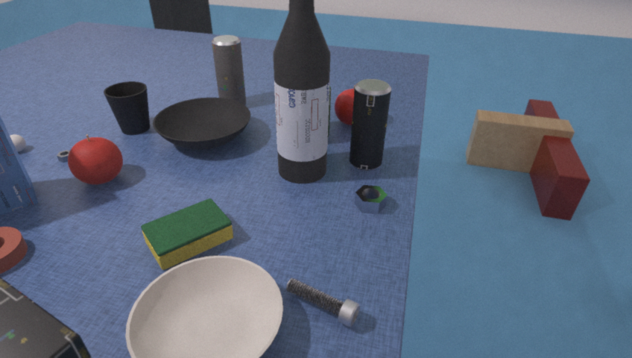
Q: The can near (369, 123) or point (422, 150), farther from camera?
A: point (422, 150)
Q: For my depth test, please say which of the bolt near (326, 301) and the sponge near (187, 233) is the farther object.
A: the sponge
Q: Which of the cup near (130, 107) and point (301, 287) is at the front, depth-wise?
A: point (301, 287)
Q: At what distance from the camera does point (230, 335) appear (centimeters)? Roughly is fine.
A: about 40 cm
